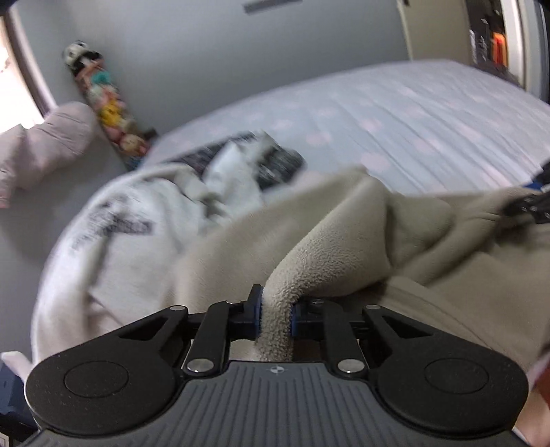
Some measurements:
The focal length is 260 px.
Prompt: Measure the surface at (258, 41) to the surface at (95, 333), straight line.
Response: Approximately 6.3 feet.

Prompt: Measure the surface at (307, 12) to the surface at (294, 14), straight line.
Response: Approximately 0.3 feet.

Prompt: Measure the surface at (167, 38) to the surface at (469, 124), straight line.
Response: Approximately 6.4 feet.

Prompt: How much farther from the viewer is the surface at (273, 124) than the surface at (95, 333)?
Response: The surface at (273, 124) is farther by 1.7 feet.

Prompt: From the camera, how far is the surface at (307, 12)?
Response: Depth: 4.3 feet.

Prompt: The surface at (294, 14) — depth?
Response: I'd estimate 4.4 feet.

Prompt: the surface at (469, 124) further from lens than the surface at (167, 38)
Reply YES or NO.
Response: NO

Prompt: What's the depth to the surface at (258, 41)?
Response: It's roughly 4.8 feet from the lens.

